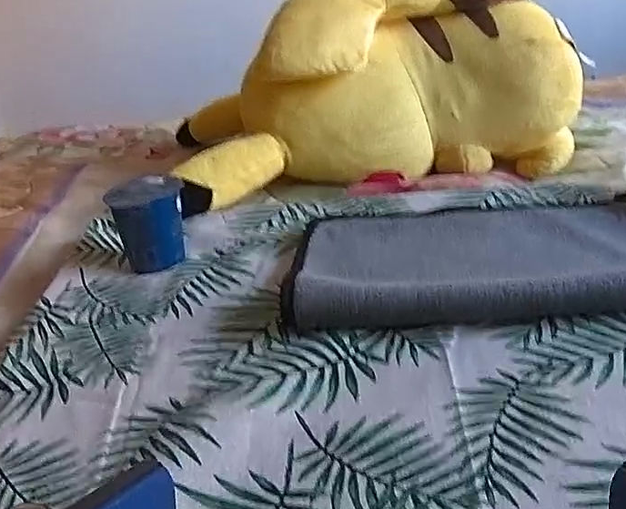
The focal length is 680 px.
At what distance from the camera does the surface at [427, 50] appear? Tell me briefly.
I'd say 27.4 inches.
Judging from the image, how far is the surface at [28, 68] from the surface at [331, 373]? Tell me briefly.
The distance is about 65.9 inches.
Between the surface at [567, 293] and the surface at [379, 463], what's the distance? Tell me briefly.
About 7.0 inches, straight-line.
Identify whichever of the surface at [379, 463] and the surface at [146, 318] lies farther from the camera. Tell me briefly.
I'd go with the surface at [146, 318].
